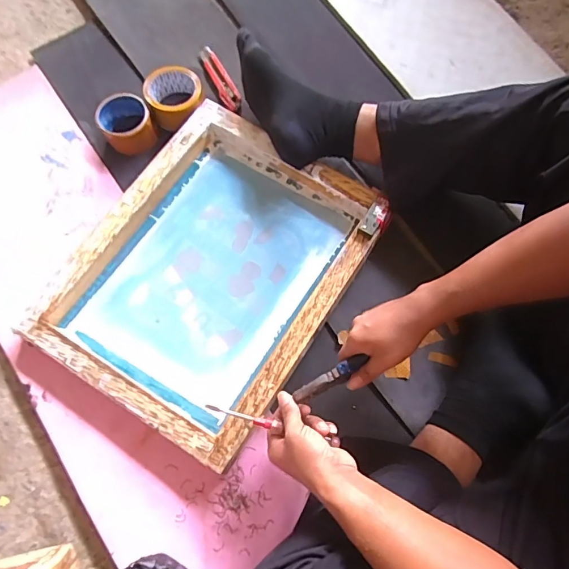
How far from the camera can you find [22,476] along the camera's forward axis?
63.3 cm

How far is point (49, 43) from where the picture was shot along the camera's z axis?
2.964 ft

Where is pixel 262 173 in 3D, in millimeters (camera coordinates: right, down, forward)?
(-31, -181, 756)

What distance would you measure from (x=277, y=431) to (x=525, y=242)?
0.35m

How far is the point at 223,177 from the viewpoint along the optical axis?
76.2 centimetres

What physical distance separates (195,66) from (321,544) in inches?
31.67

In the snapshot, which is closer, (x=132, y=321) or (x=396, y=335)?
(x=396, y=335)

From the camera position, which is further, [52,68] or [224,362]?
[52,68]

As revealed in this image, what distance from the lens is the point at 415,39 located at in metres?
0.82

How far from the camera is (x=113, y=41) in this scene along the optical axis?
0.86 meters

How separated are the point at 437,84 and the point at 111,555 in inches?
35.73

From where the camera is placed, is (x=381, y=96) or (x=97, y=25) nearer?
(x=381, y=96)

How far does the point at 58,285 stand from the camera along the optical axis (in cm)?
68.0

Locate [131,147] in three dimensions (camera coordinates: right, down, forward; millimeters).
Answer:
(-248, -224, 787)

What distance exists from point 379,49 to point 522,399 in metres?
0.66

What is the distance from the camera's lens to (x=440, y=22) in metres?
0.83

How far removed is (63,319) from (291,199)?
39.2 centimetres

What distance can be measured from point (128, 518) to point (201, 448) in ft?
0.46

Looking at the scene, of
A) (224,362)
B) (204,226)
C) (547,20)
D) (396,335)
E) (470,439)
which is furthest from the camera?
(547,20)

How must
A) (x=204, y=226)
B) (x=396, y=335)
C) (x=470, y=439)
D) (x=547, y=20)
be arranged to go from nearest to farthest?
(x=396, y=335)
(x=470, y=439)
(x=204, y=226)
(x=547, y=20)

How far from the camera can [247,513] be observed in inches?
22.70

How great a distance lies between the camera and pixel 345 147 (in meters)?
0.68

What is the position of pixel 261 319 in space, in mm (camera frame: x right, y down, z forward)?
(-31, 57, 670)
